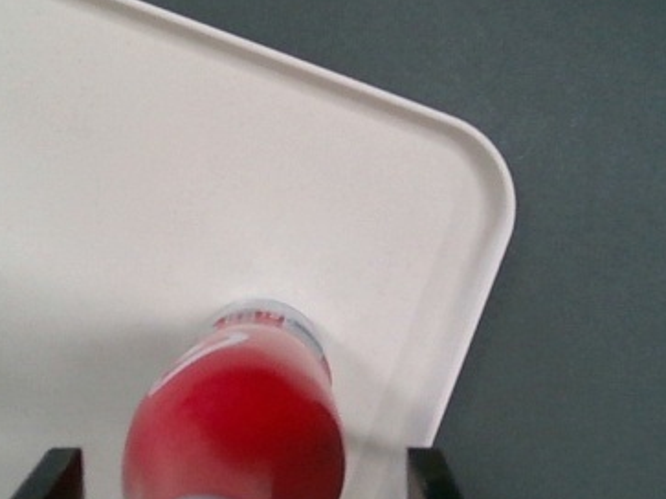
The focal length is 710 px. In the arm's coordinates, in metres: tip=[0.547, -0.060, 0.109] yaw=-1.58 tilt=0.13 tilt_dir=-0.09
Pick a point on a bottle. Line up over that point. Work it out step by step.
Bottle: pixel (235, 459)
Going straight down, the gripper lands at: (235, 473)
Offset right in the image ≈ 0.001 m
Offset up in the image ≈ 0.008 m
Image right, in the arm's axes = (cos(yaw), sin(yaw)) = (cos(-1.58), sin(-1.58)) = (-0.009, -1.000)
Image up, in the arm's axes = (-sin(yaw), cos(yaw)) = (1.000, -0.009)
Move = offset right × image right + offset up × image up = 0.001 × (-0.009, -1.000) + 0.008 × (1.000, -0.009) = (0.008, -0.001) m
New position = tip + move = (0.547, -0.060) + (0.008, -0.001) = (0.555, -0.061) m
Length of the move = √(0.008² + (-0.001)²) = 0.008 m
Already lined up (within 0.02 m)? 0.008 < 0.02, so yes
